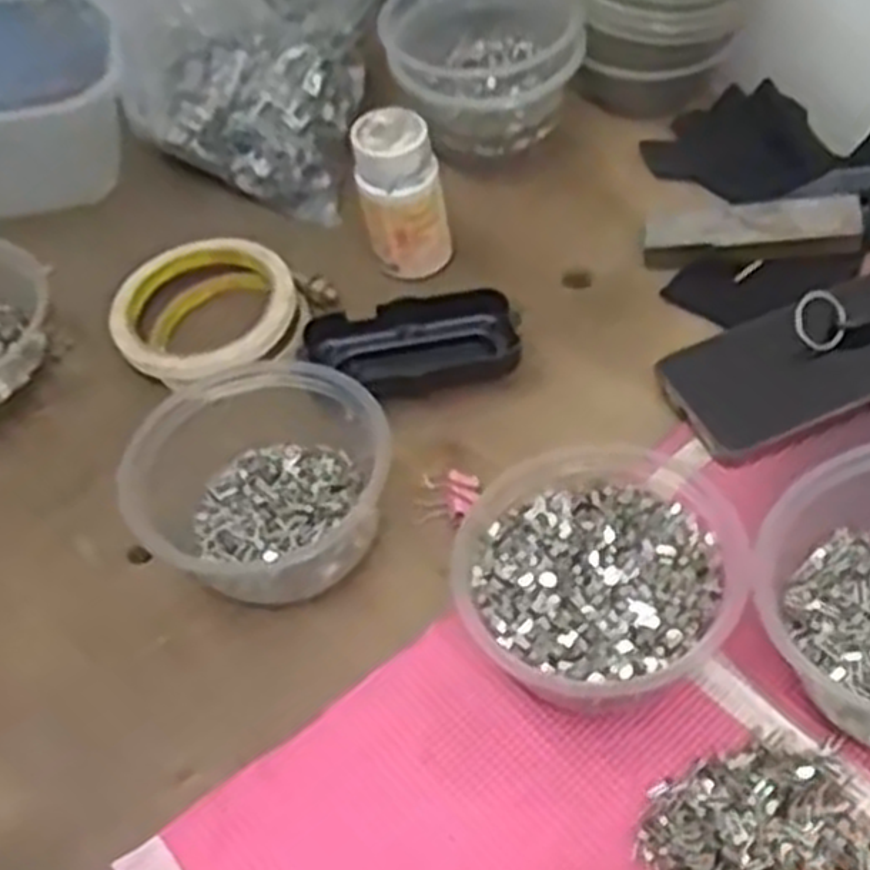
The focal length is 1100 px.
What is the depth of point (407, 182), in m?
0.583
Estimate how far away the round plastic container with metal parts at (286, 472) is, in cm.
51.8
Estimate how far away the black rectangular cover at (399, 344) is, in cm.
58.1
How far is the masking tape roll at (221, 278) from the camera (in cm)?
60.7
